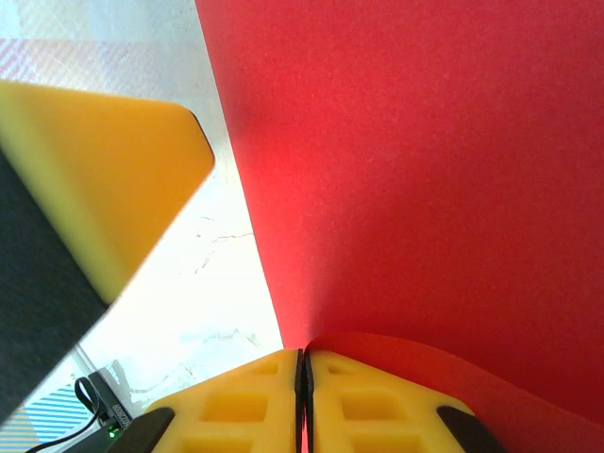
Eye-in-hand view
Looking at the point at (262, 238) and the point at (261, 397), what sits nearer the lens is the point at (261, 397).
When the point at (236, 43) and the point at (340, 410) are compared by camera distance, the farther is the point at (236, 43).
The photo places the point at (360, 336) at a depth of 3.3 inches.
